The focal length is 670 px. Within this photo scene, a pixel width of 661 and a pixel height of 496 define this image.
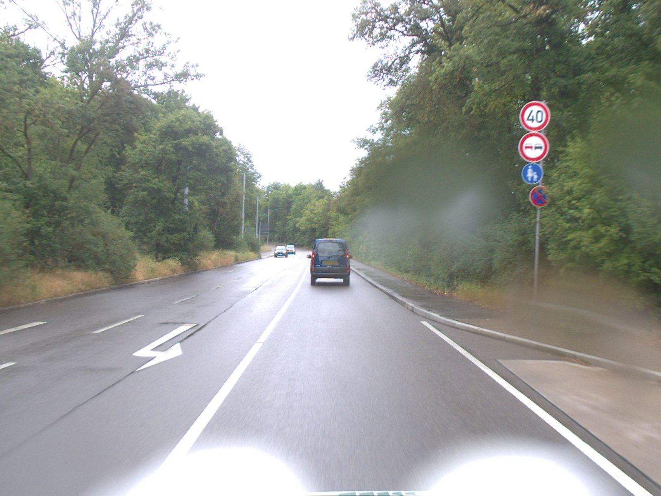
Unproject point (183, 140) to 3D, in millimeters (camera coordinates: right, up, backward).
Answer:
(-7297, 5100, -33504)

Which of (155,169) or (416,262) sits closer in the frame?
(416,262)

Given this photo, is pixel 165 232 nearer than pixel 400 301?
No

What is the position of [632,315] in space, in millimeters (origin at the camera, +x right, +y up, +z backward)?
(5103, -1093, -11103)

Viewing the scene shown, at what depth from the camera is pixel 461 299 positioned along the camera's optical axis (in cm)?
1781

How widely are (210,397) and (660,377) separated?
527 cm

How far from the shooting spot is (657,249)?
1061 centimetres

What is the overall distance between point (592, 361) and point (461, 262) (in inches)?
419

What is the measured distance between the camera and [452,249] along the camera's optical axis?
21.4 meters

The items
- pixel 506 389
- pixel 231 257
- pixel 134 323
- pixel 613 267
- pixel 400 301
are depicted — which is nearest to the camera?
pixel 506 389

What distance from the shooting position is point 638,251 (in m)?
11.2

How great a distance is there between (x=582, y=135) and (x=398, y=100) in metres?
11.2

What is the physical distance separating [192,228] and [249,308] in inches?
747

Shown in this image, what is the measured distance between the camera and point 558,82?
15.0 meters

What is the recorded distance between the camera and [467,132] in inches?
750

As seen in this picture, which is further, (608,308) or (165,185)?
(165,185)

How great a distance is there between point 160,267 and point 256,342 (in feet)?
69.2

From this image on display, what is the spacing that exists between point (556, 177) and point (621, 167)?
65.0 inches

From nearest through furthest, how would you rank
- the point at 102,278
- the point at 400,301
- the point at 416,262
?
the point at 400,301
the point at 102,278
the point at 416,262

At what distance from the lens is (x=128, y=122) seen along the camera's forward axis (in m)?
20.2

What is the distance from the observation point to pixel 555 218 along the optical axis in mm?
12634

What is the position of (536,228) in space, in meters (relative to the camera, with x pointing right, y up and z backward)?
(4.93, 0.44, -15.75)

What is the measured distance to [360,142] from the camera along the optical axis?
47.0 metres
